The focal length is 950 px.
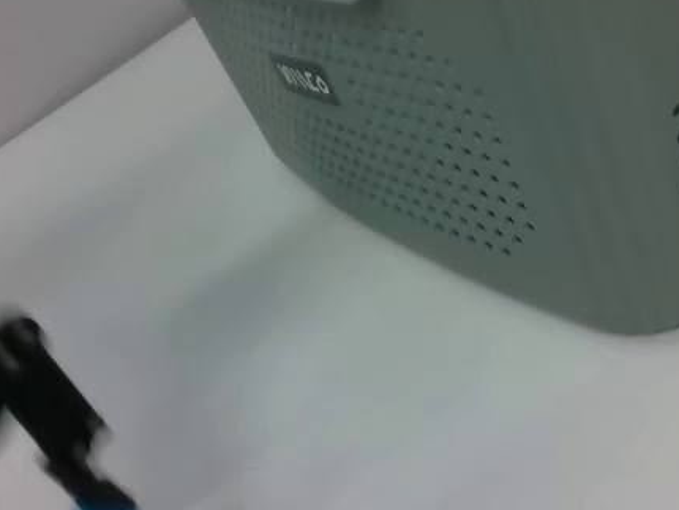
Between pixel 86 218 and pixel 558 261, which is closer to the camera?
pixel 558 261

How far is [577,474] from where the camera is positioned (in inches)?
13.70

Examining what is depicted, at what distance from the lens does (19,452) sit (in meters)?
0.499

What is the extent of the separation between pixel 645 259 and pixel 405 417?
119 millimetres

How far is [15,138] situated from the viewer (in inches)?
33.32

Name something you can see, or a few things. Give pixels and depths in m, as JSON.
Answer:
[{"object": "small black label", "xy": [302, 81], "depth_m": 0.446}, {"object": "storage bin", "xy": [526, 84], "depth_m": 0.310}]

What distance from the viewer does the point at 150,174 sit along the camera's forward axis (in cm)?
67.8

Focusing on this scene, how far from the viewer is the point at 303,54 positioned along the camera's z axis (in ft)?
1.386

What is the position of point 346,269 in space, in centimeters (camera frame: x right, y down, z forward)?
(0.4, 0.7, 49.7)

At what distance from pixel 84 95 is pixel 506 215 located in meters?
0.573

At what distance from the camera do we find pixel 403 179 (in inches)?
16.77

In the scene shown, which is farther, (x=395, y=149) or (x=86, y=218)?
(x=86, y=218)

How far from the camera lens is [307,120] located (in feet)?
1.569

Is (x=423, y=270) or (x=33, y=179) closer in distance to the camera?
(x=423, y=270)

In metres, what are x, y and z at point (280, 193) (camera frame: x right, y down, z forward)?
(-0.036, -0.038, 0.581)

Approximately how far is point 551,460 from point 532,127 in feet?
0.410

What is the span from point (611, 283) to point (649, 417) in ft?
0.168

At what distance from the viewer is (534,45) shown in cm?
29.7
